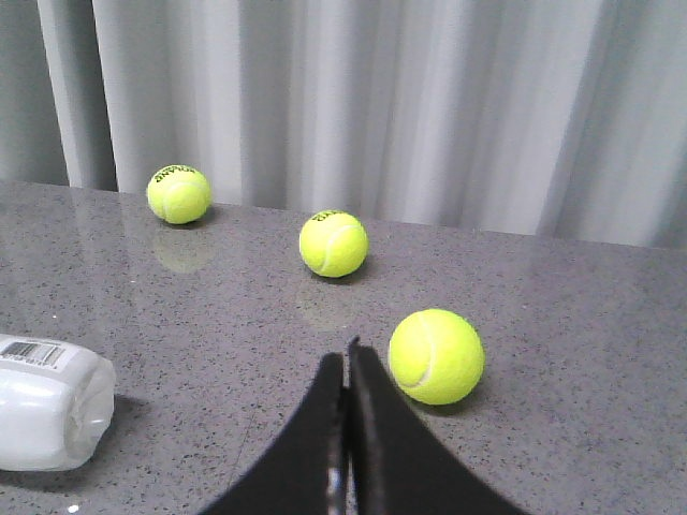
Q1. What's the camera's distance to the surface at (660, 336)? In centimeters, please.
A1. 48.0cm from the camera.

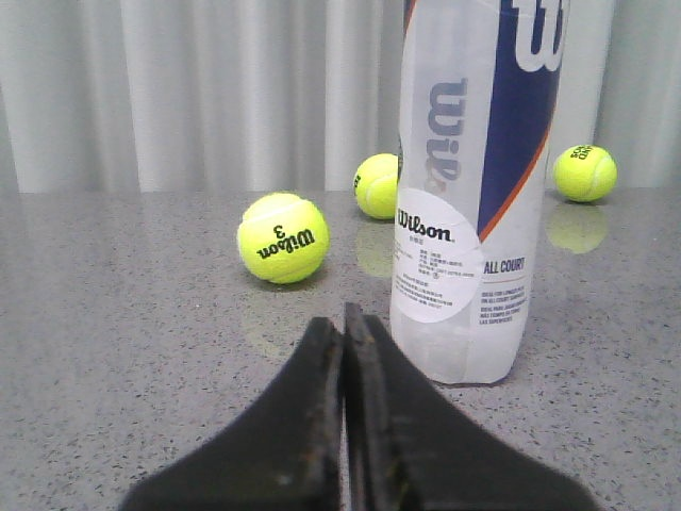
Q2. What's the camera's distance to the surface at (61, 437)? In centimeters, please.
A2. 23.9cm from the camera.

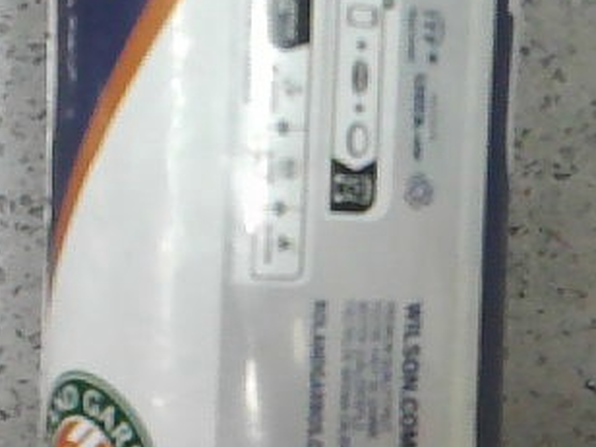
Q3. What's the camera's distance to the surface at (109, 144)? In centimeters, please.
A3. 12.9cm from the camera.

